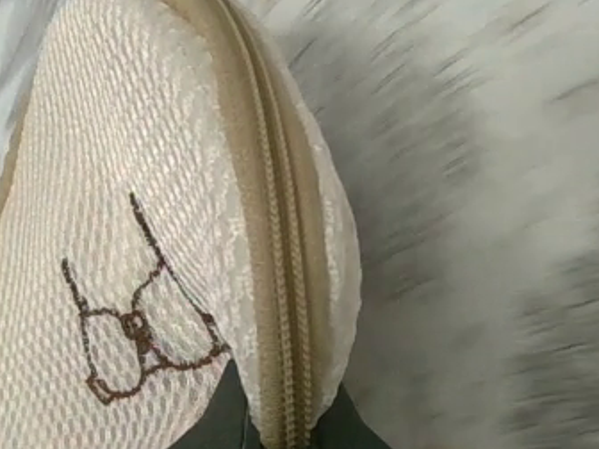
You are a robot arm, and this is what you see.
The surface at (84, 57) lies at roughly 17.0 cm from the camera.
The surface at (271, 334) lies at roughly 10.5 cm from the camera.
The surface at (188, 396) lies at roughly 16.0 cm from the camera.
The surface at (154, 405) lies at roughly 16.8 cm from the camera.
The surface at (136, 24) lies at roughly 14.9 cm from the camera.
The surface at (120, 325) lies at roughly 17.5 cm from the camera.
